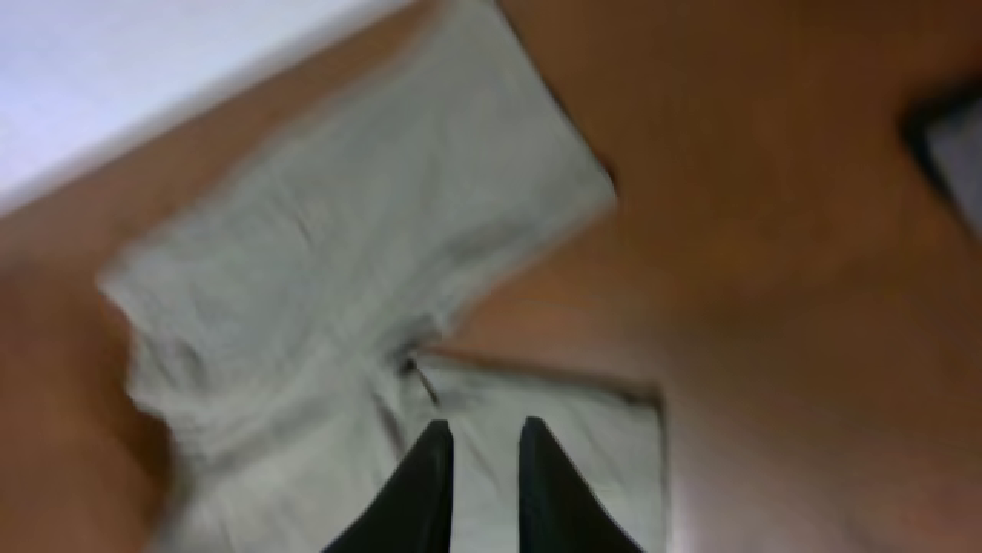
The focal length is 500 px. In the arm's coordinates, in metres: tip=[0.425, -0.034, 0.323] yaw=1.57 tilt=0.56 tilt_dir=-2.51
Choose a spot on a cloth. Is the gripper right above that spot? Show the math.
Cloth: at (434, 175)
Where the gripper would land: (630, 325)
Offset right in the picture ≈ -0.176 m
Offset up in the picture ≈ 0.133 m
Picture right, in the arm's axes = (cos(yaw), sin(yaw)) = (cos(1.57), sin(1.57)) = (0.001, 1.000)
Picture up, in the arm's axes = (-sin(yaw), cos(yaw)) = (-1.000, 0.001)
Move = offset right × picture right + offset up × picture up = -0.176 × (0.001, 1.000) + 0.133 × (-1.000, 0.001) = (-0.133, -0.176) m
New position = tip + move = (0.425, -0.034) + (-0.133, -0.176) = (0.292, -0.210) m
Length of the move = √((-0.133)² + (-0.176)²) = 0.221 m
Lined up (within 0.02 m)? 0.221 ≥ 0.02, so no
